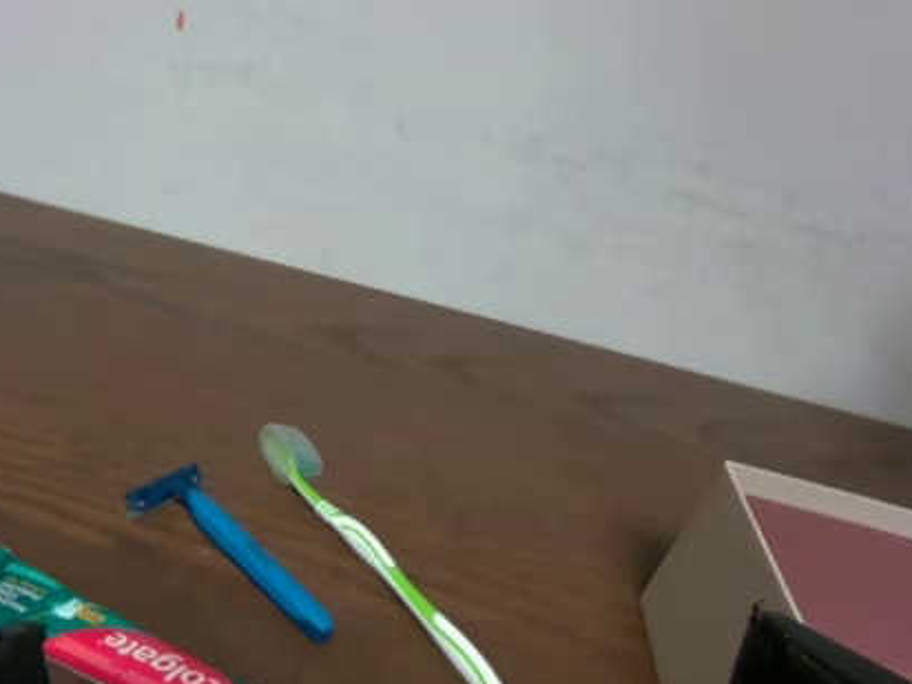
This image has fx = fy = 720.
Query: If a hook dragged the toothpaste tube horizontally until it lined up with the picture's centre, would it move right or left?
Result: right
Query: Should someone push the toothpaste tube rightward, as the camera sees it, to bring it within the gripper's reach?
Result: yes
